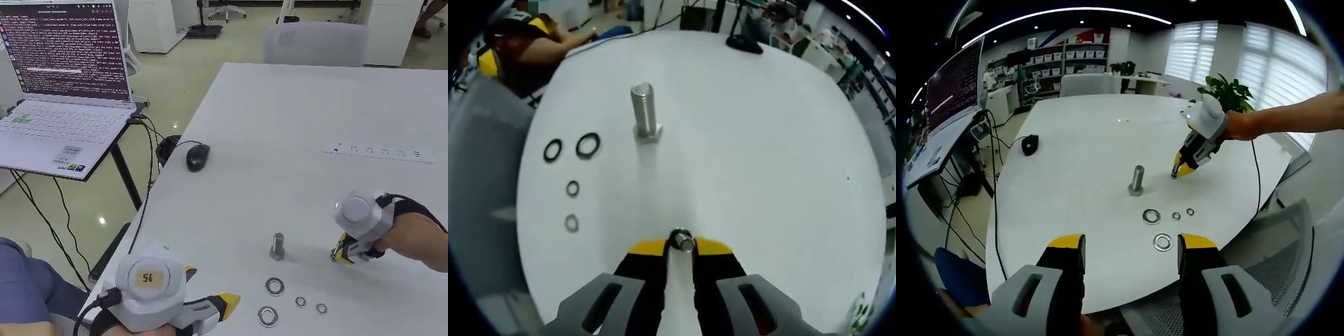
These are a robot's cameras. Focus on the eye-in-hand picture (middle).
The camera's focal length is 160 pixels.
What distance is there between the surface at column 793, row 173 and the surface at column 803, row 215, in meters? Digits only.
0.059
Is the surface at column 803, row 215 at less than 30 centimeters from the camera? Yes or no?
Yes.
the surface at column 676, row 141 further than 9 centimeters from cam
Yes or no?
Yes.
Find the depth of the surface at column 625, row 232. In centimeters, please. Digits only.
13.6
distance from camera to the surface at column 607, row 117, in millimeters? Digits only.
184
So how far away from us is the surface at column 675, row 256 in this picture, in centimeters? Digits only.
12.9
